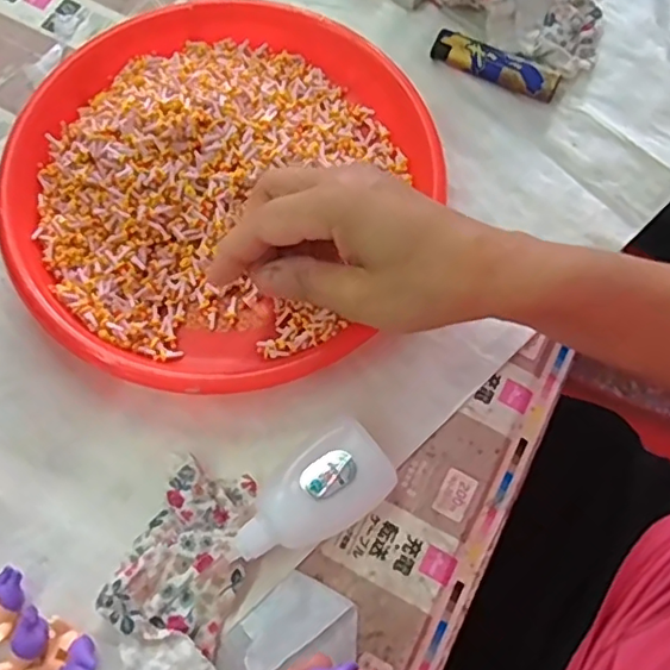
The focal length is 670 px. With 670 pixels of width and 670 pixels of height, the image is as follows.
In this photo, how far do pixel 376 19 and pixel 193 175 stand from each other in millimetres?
173

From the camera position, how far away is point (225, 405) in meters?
0.355

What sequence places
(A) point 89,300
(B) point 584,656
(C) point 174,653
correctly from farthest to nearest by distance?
(B) point 584,656, (A) point 89,300, (C) point 174,653

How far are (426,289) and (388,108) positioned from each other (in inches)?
6.54

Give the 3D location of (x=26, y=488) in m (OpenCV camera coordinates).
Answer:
(-0.153, 0.076, 0.337)

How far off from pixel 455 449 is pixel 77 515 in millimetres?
192

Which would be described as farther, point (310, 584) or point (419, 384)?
point (419, 384)

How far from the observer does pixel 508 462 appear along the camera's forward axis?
351 mm

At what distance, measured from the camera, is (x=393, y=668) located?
31.7cm

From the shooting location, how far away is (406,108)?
0.388m

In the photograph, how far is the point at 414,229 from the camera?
11.03 inches

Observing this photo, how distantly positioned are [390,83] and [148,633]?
31.7cm

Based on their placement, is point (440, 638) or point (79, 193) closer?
point (440, 638)

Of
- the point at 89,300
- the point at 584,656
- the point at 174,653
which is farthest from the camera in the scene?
the point at 584,656

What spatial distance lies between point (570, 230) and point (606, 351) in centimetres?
8.6

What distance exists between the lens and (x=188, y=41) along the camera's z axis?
41.2 cm

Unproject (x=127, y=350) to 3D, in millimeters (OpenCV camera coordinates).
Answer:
(-107, 8, 347)

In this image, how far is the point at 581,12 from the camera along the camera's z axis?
0.423m

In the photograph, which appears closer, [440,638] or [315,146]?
[440,638]

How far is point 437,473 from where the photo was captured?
0.346 m

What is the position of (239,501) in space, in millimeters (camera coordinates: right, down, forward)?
(-47, 83, 337)

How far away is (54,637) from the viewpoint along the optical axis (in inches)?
12.11

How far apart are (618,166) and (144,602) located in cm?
35.2
